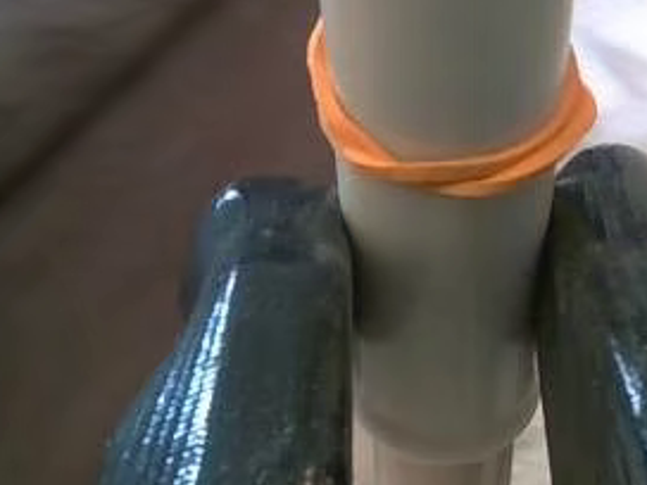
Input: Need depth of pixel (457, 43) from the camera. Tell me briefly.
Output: Roughly 6.9 cm.
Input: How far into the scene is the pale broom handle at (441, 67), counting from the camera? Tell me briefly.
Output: Approximately 7.0 cm.
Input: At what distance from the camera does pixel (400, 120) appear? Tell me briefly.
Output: Around 7.5 cm.
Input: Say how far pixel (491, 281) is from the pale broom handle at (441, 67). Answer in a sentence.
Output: I get 2.5 cm.
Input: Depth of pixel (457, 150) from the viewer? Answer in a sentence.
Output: I'd estimate 7.6 cm.
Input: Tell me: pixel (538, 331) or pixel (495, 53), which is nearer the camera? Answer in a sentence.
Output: Pixel (495, 53) is the nearer one.
